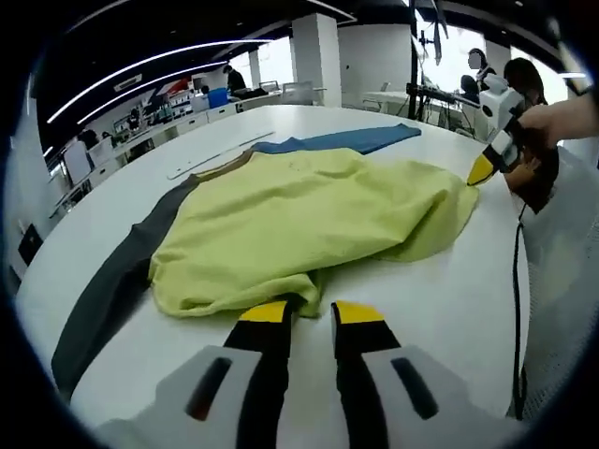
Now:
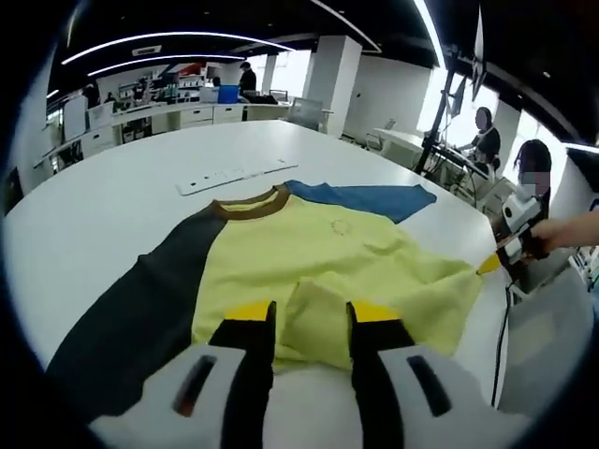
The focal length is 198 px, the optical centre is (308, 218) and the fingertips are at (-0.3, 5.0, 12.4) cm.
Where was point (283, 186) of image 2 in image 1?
[250, 148]
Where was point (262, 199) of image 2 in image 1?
[231, 162]
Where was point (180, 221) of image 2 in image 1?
[164, 194]
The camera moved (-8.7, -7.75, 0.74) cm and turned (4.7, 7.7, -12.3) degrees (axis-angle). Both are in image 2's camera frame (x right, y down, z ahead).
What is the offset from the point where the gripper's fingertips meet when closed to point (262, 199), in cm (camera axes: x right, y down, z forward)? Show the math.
In image 1: (231, 162)
Lens distortion: too large to triangulate
Estimated depth ≈ 31.1 cm
Right of the camera ≈ -7.5 cm
Down from the camera ≈ -3.1 cm
From the fingertips = (right, down, depth) − fingertips = (-7.5, -3.1, 31.1) − (-0.3, 5.0, 12.4) = (-7.2, -8.1, 18.7) cm
Between the fingers? no
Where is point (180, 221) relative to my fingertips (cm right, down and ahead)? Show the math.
In image 1: (164, 194)
Lens distortion: too large to triangulate
Estimated depth ≈ 23.9 cm
Right of the camera ≈ -18.4 cm
Down from the camera ≈ 0.3 cm
From the fingertips = (right, down, depth) − fingertips = (-18.4, 0.3, 23.9) − (-0.3, 5.0, 12.4) = (-18.1, -4.7, 11.5) cm
Between the fingers? no
